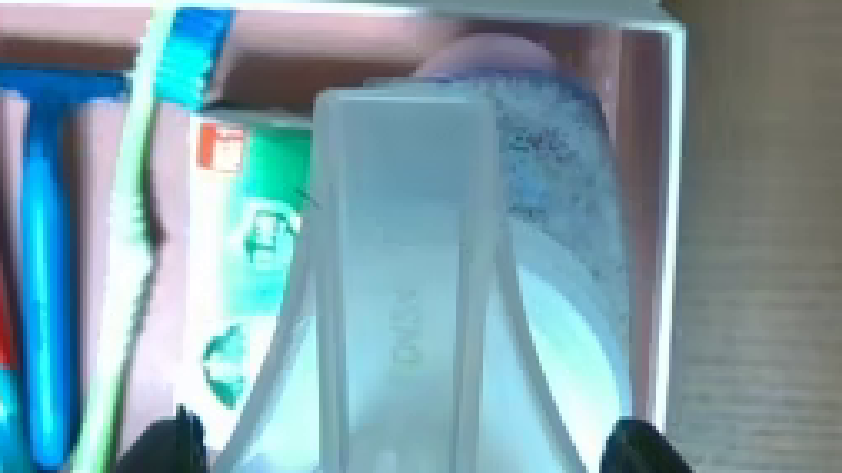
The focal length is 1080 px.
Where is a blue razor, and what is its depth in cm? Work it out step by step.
Location: (58, 88)
Opposite edges: (51, 68), (51, 468)
Apparent size = 468 - 68 = 400 px
Actual size ≈ 11.1 cm
Depth = focal length * actual size / apparent size = 1080 * 11.1 / 400 = 30.0 cm
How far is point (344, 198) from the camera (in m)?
0.08
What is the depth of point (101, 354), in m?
0.29
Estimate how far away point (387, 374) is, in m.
0.08
